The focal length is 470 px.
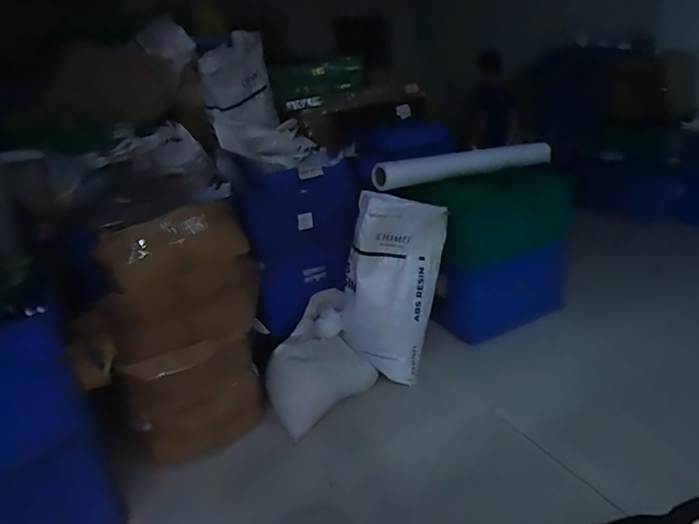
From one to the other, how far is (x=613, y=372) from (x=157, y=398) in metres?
1.926

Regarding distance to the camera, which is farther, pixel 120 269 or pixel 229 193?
pixel 229 193

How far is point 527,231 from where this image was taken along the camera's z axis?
2.136m

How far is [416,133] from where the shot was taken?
2098mm

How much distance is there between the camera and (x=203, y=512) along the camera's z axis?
1.299m

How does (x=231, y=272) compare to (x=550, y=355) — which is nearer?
(x=231, y=272)

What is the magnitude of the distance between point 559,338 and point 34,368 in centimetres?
204.0

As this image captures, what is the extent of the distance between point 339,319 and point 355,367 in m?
0.193

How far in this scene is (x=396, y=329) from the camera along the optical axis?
1811 millimetres

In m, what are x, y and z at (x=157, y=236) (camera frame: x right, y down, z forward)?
(-0.564, -0.076, 1.381)

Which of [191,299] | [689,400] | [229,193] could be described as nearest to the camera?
[191,299]

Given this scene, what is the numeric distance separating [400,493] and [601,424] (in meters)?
1.234

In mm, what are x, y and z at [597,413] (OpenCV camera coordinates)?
(1115, 681, 2114)

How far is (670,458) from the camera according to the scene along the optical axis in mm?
1995

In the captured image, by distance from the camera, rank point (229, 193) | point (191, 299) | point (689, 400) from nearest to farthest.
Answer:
point (191, 299), point (229, 193), point (689, 400)

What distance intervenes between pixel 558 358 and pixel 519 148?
3.238 feet

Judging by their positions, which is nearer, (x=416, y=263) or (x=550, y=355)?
(x=416, y=263)

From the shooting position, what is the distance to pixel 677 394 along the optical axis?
2055 millimetres

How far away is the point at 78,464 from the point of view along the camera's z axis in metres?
1.398

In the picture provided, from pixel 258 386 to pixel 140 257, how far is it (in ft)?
2.174

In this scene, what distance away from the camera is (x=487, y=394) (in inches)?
84.98

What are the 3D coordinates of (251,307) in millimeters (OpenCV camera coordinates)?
(-324, 150, 1559)

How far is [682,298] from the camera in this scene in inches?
84.90
